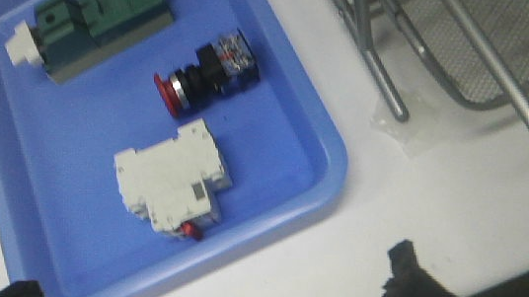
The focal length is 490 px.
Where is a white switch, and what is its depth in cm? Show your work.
Location: (169, 180)
Edge pixels: (125, 206), (225, 163)
Span in the image = √((225 − 125)² + (206 − 163)²) = 109 px
Actual span ≈ 7.5 cm
Distance from the camera = focal length × actual span ÷ span in the image = 490 × 7.5 ÷ 109 = 33.7 cm
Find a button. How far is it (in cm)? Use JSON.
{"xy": [205, 70], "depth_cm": 36.0}
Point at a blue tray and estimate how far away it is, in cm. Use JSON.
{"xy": [312, 130], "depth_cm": 33.3}
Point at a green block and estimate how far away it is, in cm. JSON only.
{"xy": [100, 24], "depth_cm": 38.3}
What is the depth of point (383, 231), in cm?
32.9
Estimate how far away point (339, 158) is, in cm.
31.8
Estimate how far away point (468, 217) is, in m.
0.32
